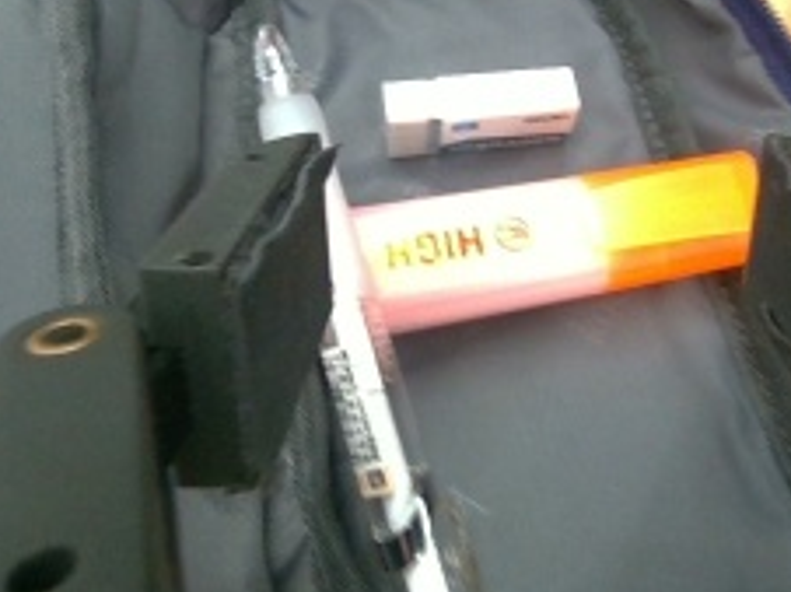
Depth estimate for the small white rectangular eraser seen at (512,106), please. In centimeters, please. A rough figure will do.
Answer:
around 17 centimeters
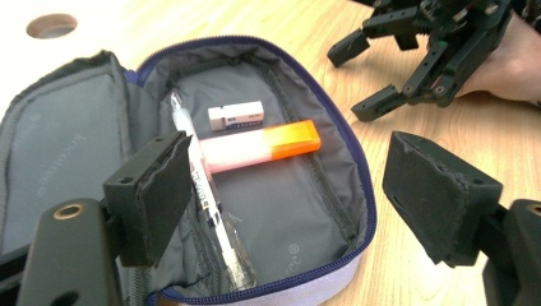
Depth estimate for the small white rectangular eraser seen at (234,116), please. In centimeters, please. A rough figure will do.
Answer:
around 22 centimeters
